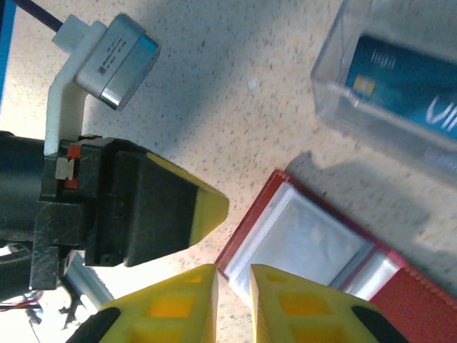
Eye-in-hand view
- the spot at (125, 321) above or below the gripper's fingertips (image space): Below.
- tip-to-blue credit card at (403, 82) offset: Right 3.3 inches; up 2.1 inches; forward 2.9 inches.
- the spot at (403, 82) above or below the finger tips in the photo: Above.
